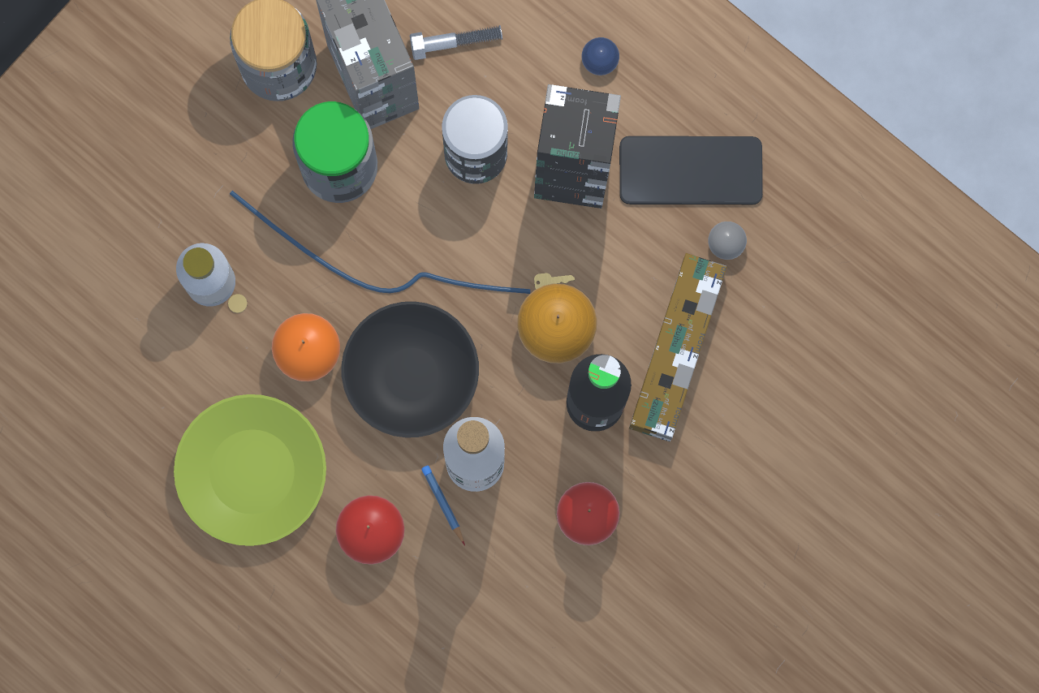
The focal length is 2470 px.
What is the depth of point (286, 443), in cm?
253.9
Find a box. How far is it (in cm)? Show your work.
Location: (678, 347)
Endpoints: (649, 435), (705, 260)
Apparent span = sqrt((705 - 649)^2 + (435 - 260)^2) = 184 px
Real span: about 19.1 cm
Distance from the camera = focal length * real span / apparent span = 2470 * 19.1 / 184 = 256.4 cm
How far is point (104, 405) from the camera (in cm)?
254.9
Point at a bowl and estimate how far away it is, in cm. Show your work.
Location: (410, 369)
Endpoints: (342, 369), (478, 369)
Apparent span = 478 - 342 = 136 px
Real span: about 13.9 cm
Distance from the camera = focal length * real span / apparent span = 2470 * 13.9 / 136 = 252.4 cm
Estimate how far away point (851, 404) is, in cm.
255.5
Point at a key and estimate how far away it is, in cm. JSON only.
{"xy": [549, 280], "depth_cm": 256.9}
